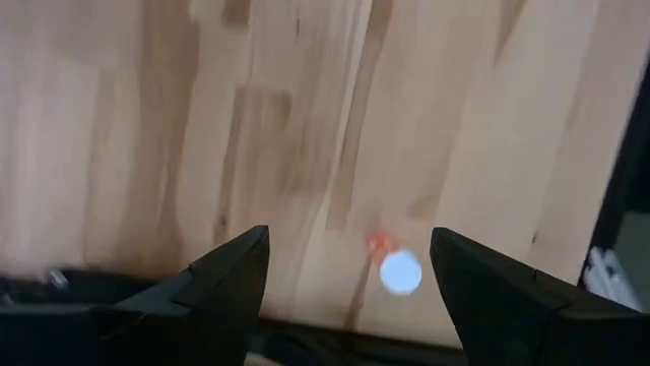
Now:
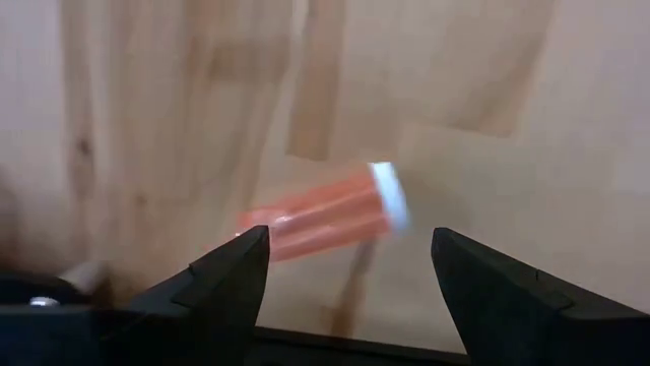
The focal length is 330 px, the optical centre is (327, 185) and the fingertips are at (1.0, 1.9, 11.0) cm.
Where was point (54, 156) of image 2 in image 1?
[207, 226]
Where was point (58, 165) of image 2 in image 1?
[209, 230]
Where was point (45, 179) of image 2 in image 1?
[201, 236]
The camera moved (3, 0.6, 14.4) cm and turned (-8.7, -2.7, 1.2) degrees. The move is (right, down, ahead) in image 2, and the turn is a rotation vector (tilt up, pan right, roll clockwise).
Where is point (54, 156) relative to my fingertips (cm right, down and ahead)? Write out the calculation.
Same point in image 1: (207, 226)
Lens distortion: small
Corrected for the turn = (207, 226) rotated by (8.7, 2.7, -1.2) degrees = (226, 178)
Disparity in x = 226 - 54 = 172 px
Pixels from centre = 226 - 327 = -101 px
Depth = (focal length × move right - pixels from centre × move ahead) / disparity = (330 × 3 - (-101) × 14.4) / 172 = (990 - (-1454.4)) / 172 = 2444.4 / 172 = 14.2 cm
Right of the camera ≈ -11.9 cm
Down from the camera ≈ -1.3 cm
From the fingertips = (right, down, depth) - fingertips = (-11.9, -1.3, 14.2) - (1.0, 1.9, 11.0) = (-12.9, -3.2, 3.2) cm
Between the fingers? no
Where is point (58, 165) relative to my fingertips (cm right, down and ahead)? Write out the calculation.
Same point in image 1: (209, 230)
Lens distortion: small
Corrected for the turn = (209, 230) rotated by (8.7, 2.7, -1.2) degrees = (228, 182)
Disparity in x = 228 - 58 = 170 px
Pixels from centre = 228 - 327 = -99 px
Depth = (focal length × move right - pixels from centre × move ahead) / disparity = (330 × 3 - (-99) × 14.4) / 170 = (990 - (-1425.6)) / 170 = 2415.6 / 170 = 14.2 cm
Right of the camera = (x - centre x) × depth / focal length = (58 - 327) × 14.2 / 330 = -11.6 cm
Down from the camera = (y - centre y) × depth / focal length = (165 - 185) × 14.2 / 330 = -0.9 cm
From the fingertips = (right, down, depth) - fingertips = (-11.6, -0.9, 14.2) - (1.0, 1.9, 11.0) = (-12.6, -2.8, 3.2) cm
Between the fingers? no
